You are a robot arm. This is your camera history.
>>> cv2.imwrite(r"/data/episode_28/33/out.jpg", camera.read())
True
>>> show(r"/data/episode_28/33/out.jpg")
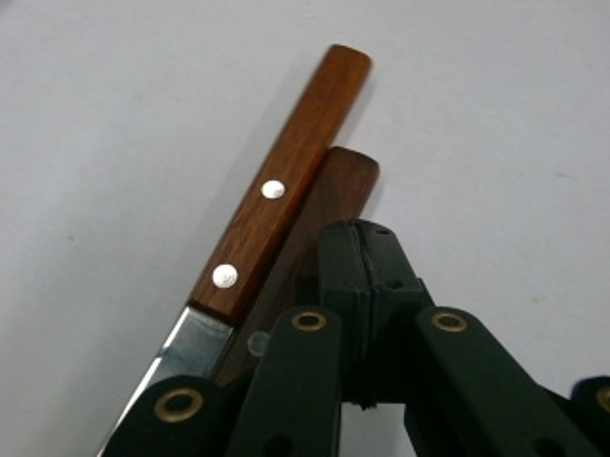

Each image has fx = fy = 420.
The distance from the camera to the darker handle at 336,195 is 101mm.
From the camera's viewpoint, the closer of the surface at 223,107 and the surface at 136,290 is the surface at 136,290.
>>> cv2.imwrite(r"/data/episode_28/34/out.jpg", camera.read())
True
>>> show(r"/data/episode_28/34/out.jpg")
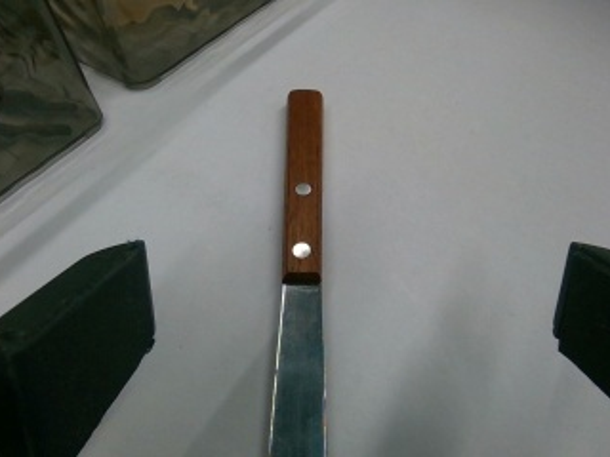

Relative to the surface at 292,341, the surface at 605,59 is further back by 98mm.
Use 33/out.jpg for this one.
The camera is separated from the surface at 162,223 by 118mm.
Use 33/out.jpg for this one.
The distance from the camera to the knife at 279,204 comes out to 102mm.
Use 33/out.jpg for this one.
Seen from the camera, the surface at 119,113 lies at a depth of 134mm.
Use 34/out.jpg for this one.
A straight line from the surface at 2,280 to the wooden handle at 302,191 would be 108mm long.
